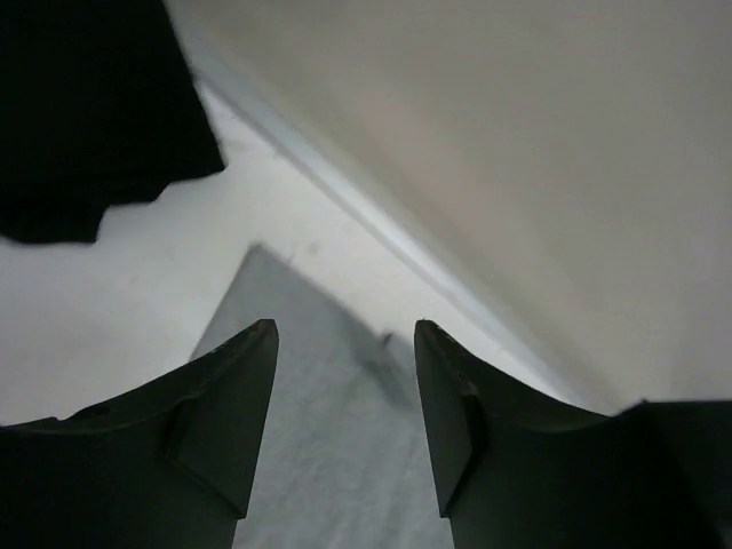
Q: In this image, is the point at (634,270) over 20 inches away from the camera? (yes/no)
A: No
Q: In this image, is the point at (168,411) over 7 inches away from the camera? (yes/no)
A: No
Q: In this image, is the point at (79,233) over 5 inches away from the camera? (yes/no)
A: Yes
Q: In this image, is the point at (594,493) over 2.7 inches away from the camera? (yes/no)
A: No
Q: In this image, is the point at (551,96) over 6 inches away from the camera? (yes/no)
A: Yes
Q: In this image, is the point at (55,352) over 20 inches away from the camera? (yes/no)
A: No
